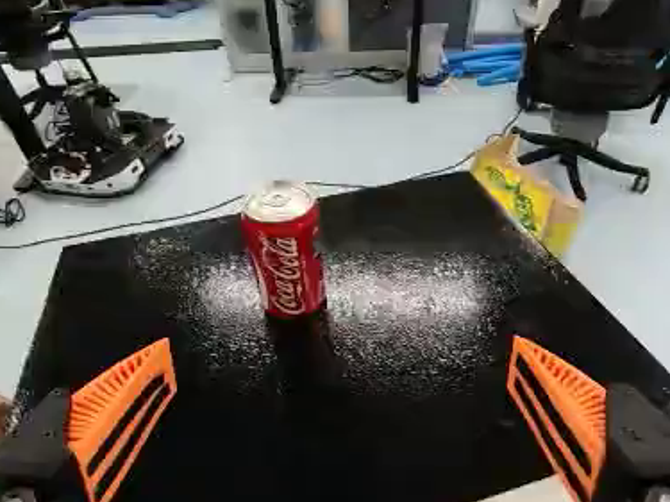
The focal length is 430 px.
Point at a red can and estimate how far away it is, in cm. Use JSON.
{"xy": [281, 211], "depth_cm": 29.7}
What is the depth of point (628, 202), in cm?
178.1
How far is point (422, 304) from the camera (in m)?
0.362
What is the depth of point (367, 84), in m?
2.894
